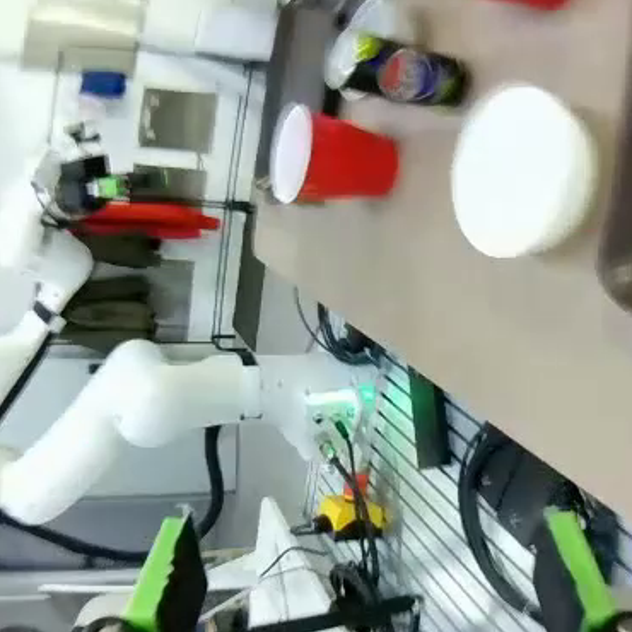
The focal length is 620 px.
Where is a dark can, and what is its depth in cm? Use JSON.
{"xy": [398, 72], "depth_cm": 46.1}
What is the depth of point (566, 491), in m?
0.552
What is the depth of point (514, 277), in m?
0.447
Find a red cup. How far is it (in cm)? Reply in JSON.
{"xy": [323, 158], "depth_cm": 55.7}
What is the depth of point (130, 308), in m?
3.864
